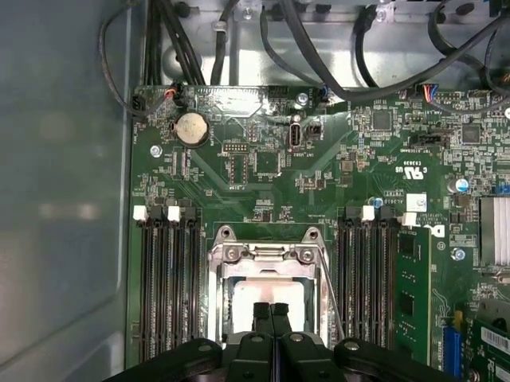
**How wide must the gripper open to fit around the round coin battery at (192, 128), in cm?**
2.2 cm

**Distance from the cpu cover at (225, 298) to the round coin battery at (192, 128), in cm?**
10.9 cm

